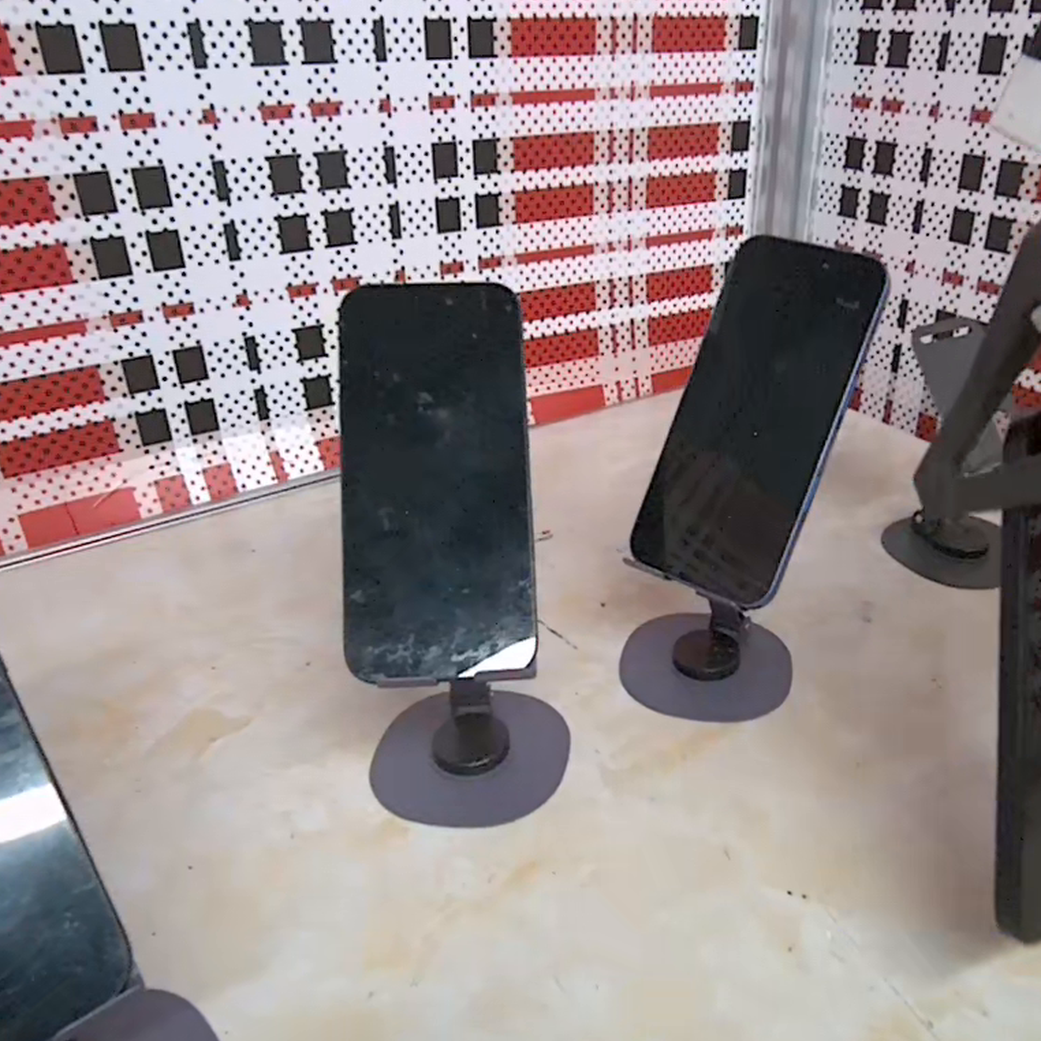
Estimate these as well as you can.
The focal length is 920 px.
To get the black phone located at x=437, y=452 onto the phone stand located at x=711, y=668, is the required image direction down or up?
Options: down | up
down
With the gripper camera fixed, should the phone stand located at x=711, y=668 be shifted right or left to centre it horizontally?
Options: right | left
left
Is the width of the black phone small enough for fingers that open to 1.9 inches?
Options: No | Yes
No
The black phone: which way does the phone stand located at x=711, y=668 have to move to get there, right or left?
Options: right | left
left
